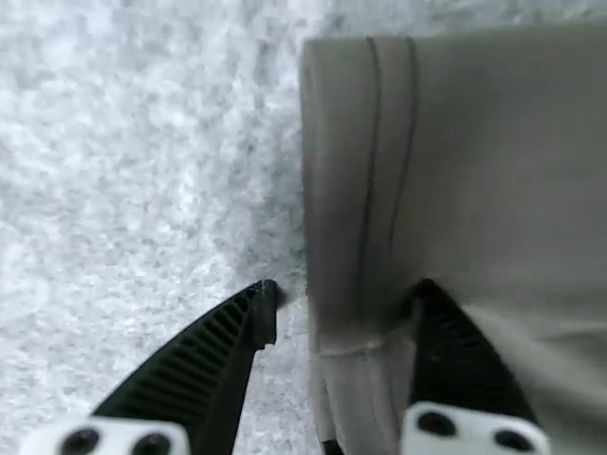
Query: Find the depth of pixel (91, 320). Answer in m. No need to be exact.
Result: approximately 0.12 m
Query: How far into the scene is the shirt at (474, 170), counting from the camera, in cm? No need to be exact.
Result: approximately 10 cm
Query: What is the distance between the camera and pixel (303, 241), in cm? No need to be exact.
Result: approximately 11 cm
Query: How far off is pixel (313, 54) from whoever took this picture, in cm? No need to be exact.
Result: approximately 8 cm
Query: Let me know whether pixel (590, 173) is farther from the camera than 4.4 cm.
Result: yes
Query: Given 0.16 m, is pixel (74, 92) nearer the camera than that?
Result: yes
